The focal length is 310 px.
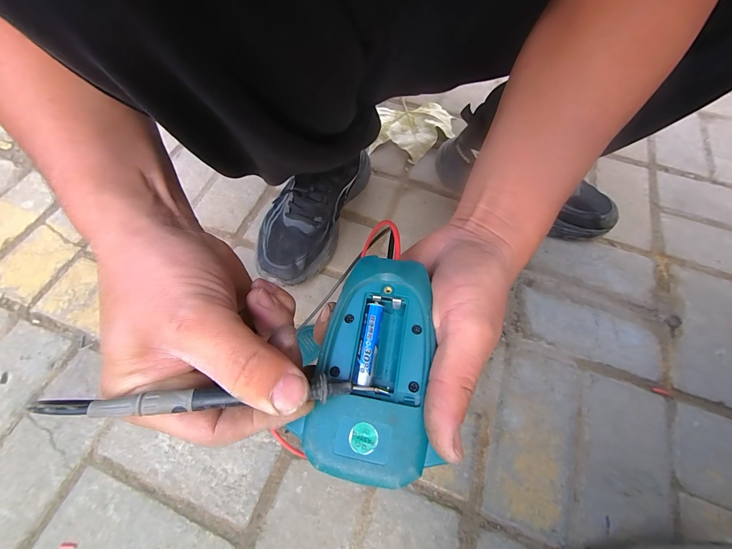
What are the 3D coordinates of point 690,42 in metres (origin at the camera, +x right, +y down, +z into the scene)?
(0.196, -0.140, 0.188)

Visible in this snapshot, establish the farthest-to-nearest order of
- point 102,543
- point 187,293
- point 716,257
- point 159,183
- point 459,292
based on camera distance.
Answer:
point 716,257
point 102,543
point 159,183
point 459,292
point 187,293

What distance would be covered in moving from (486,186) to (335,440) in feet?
0.55

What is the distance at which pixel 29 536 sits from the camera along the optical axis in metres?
0.30

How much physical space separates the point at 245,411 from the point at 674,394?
49.9cm

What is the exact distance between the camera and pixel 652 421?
1.200 ft

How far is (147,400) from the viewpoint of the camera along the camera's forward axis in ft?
0.40

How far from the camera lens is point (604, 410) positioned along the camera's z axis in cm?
36.7

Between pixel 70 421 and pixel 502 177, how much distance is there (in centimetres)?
50.0

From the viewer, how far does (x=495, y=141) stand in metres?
0.21

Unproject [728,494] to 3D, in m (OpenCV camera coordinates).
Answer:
(0.387, 0.235, 0.333)

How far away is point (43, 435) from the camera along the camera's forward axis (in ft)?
1.12

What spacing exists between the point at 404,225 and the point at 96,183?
15.04 inches

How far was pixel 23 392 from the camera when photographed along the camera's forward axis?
1.197ft

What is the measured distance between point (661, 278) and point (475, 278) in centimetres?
47.5

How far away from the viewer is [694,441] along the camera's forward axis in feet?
1.16

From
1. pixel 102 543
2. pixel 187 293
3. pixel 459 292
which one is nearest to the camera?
pixel 187 293

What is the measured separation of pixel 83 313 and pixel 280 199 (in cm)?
29.6

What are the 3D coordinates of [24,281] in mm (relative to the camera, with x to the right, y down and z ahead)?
(-465, 10, 425)

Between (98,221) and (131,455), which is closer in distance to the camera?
(98,221)

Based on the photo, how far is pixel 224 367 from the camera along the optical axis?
12.1 centimetres

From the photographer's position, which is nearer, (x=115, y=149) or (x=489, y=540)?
(x=115, y=149)

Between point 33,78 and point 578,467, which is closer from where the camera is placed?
point 33,78
